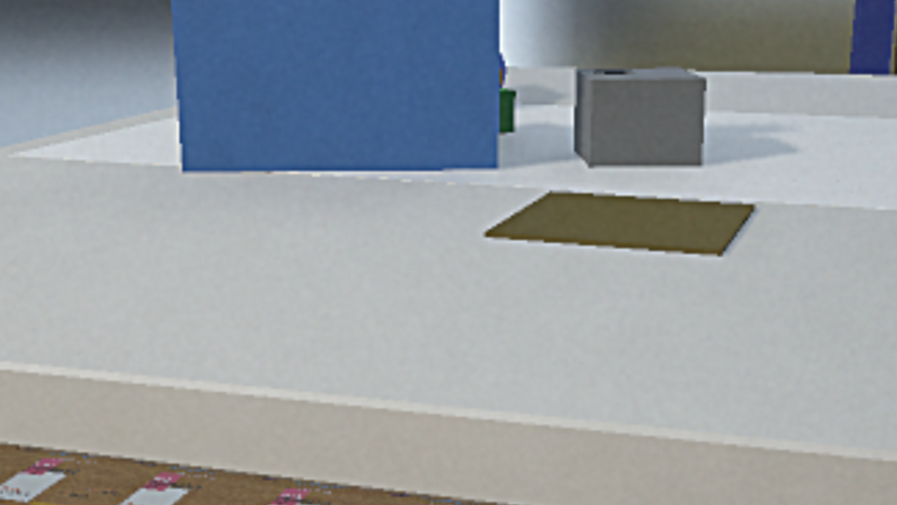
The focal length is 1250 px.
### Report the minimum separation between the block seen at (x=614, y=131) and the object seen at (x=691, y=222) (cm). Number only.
9.3

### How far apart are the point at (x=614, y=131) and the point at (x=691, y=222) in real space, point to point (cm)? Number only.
17.2

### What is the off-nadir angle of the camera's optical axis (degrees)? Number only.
77

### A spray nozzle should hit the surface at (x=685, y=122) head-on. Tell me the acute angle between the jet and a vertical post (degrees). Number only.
90

